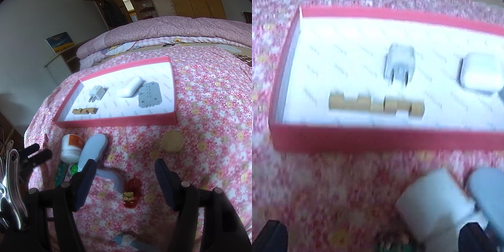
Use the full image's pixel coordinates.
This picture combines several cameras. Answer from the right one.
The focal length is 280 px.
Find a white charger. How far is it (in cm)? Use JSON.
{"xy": [399, 63], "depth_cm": 23.3}
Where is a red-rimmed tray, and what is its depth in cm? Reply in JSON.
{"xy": [428, 141], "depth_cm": 19.4}
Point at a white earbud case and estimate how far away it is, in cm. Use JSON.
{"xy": [479, 72], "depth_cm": 24.2}
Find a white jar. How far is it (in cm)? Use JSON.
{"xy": [436, 204], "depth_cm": 14.5}
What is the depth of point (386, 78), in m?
0.24
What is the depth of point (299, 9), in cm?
26.4
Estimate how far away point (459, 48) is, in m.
0.30
